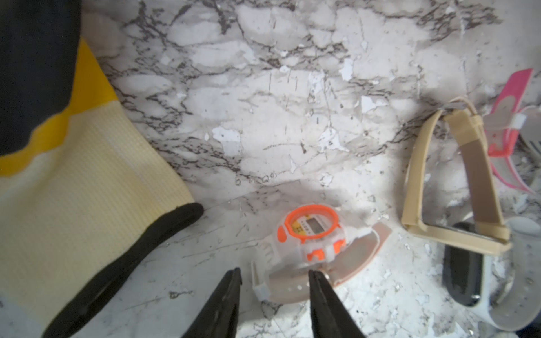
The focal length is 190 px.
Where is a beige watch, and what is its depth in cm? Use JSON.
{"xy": [489, 242], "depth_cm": 8.8}
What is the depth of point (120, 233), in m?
0.078
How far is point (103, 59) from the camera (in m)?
0.094
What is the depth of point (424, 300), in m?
0.122
